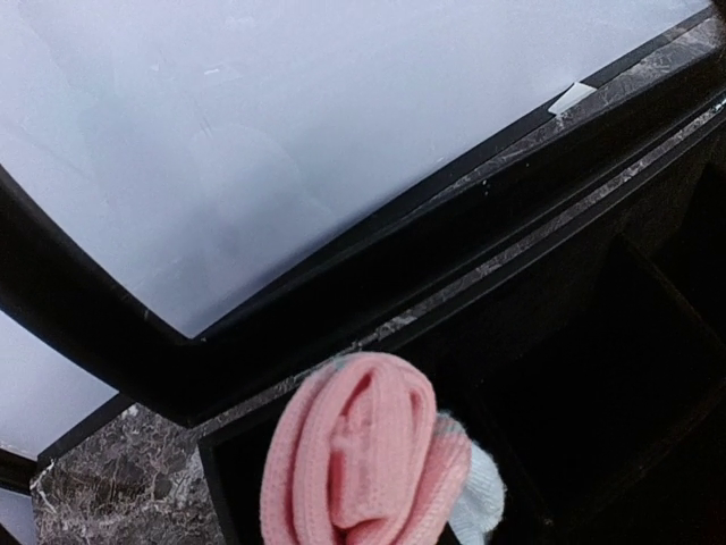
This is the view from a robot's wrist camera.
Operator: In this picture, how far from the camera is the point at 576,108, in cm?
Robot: 25.7
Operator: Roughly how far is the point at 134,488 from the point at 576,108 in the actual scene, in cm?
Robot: 42.5
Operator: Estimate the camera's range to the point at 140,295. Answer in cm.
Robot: 22.4
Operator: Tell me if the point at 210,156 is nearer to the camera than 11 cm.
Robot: no
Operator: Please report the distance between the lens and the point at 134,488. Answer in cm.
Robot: 19.9
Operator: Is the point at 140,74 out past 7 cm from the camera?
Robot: yes
